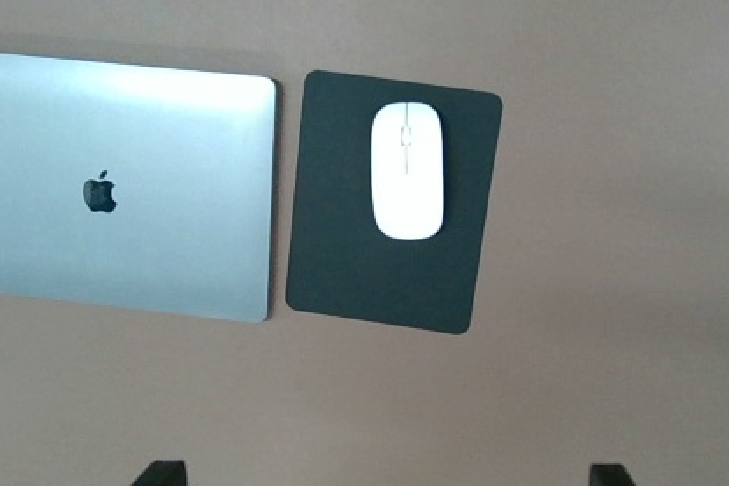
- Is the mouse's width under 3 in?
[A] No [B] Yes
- [B]
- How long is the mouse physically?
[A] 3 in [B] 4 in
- [B]
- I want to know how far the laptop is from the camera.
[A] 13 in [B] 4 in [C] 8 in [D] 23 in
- [D]
